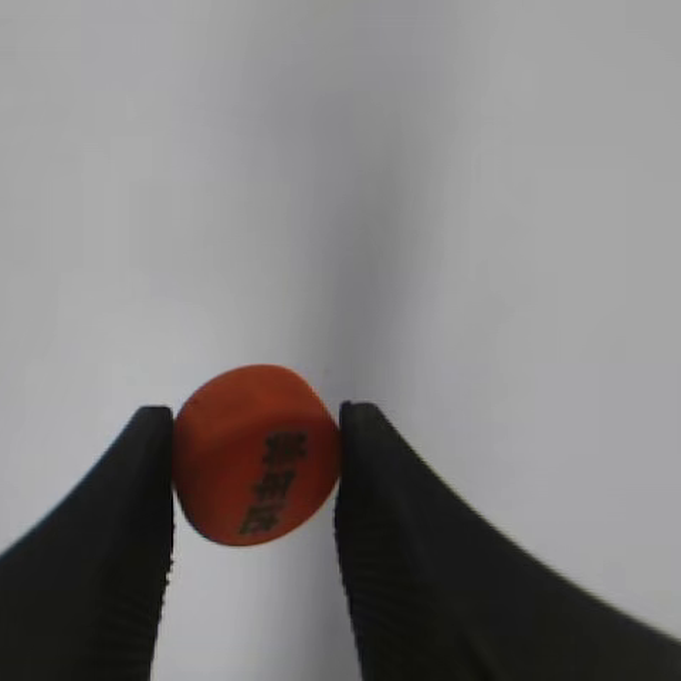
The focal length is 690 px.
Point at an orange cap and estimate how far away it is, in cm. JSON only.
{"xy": [257, 446], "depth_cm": 10.8}
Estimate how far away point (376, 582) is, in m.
0.090
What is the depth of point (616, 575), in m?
0.367
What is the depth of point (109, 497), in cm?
8.8
